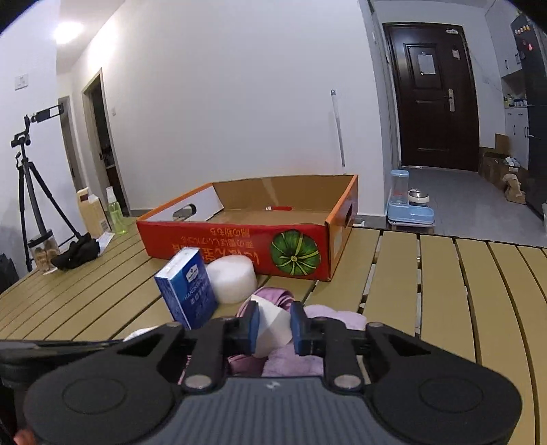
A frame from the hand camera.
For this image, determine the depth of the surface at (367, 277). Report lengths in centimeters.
28 centimeters
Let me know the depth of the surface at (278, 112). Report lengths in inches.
58 inches
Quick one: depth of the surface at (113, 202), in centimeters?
58 centimeters
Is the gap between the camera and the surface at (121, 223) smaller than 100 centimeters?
Yes
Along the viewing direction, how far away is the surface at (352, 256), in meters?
0.32 meters
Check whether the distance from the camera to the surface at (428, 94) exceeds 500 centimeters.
No
